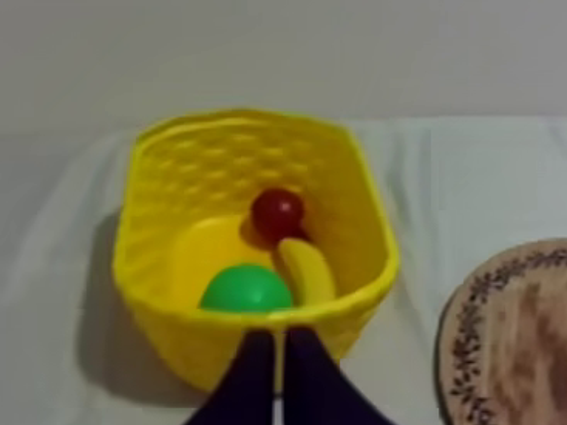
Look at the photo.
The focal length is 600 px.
greater camera distance (the spot at pixel <377, 142>, the green fruit at <244, 289>): the spot at pixel <377, 142>
deeper of the spot at pixel <377, 377> and the small red fruit at <277, 210>: the small red fruit at <277, 210>
foreground pick, the spot at pixel <119, 159> vs the banana at <306, 272>: the banana at <306, 272>
depth at the spot at pixel <433, 201>: 23.5 inches
